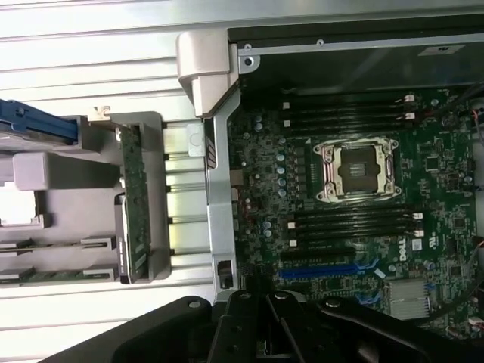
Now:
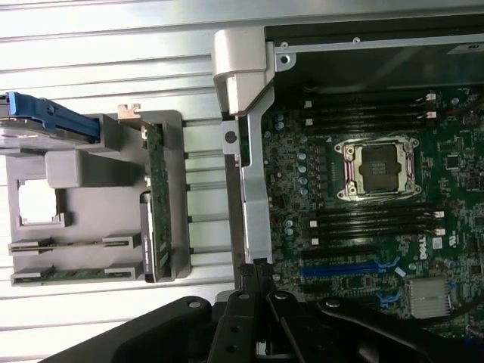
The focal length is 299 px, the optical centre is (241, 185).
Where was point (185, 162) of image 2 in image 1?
[165, 164]
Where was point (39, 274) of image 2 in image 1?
[17, 276]
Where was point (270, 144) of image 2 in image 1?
[249, 145]
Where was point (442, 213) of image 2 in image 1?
[420, 215]
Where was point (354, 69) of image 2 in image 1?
[326, 71]
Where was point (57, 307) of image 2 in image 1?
[38, 308]
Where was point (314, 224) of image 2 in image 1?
[292, 226]
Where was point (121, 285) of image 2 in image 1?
[101, 286]
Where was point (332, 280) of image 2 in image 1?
[311, 281]
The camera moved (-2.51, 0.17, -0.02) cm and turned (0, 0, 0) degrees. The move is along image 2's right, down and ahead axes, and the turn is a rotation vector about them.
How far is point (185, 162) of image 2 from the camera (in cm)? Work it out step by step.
Match in image 1: (165, 164)
Lens distortion: small
With the camera's turn undone = (165, 164) rotated by (0, 0, 0) degrees = (165, 164)
Parallax in x = 165 - 185 = -20 px
Pixels from centre = 165 - 241 = -76 px
Depth = (focal length * move right - pixels from centre * move ahead) / parallax = (299 * (-2.51) - (-76) * (-0.02)) / (-20) = (-750.49 - 1.52) / (-20) = -752.01 / (-20) = 37.6 cm
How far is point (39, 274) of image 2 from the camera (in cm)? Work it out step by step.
Match in image 1: (17, 276)
Lens distortion: small
With the camera's turn undone = (17, 276) rotated by (0, 0, 0) degrees = (17, 276)
Parallax in x = 17 - 39 = -22 px
Pixels from centre = 17 - 241 = -224 px
Depth = (focal length * move right - pixels from centre * move ahead) / parallax = (299 * (-2.51) - (-224) * (-0.02)) / (-22) = (-750.49 - 4.48) / (-22) = -754.97 / (-22) = 34.3 cm
